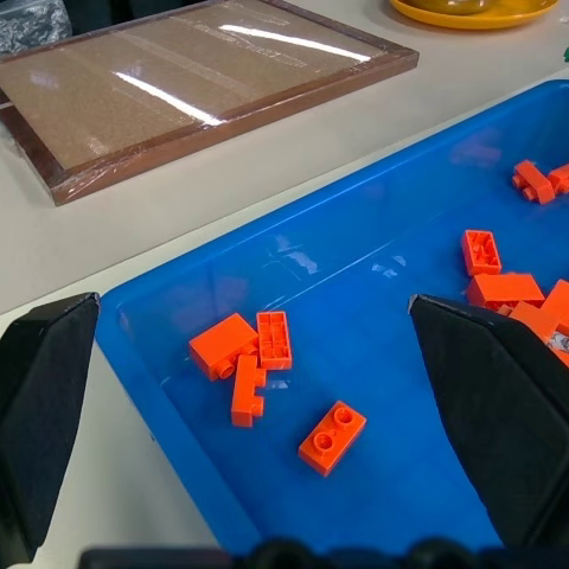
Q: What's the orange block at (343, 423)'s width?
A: 1.5 cm
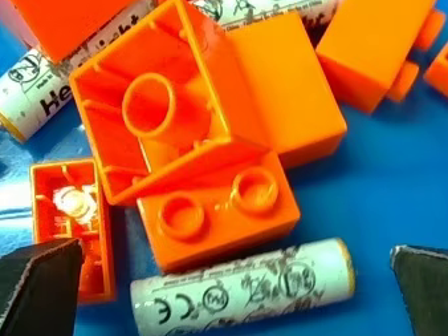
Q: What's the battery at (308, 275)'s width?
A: 1.3 cm
